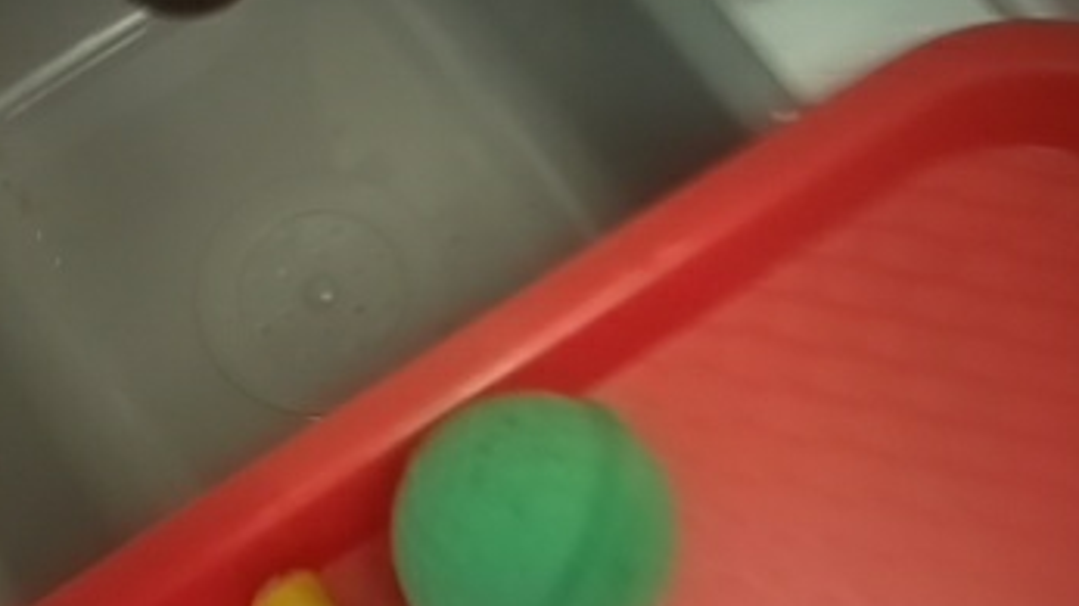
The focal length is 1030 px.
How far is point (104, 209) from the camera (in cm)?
20.9
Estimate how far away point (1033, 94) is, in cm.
17.8
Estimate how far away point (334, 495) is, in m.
0.159
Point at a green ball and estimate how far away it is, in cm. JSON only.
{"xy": [533, 536], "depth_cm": 13.5}
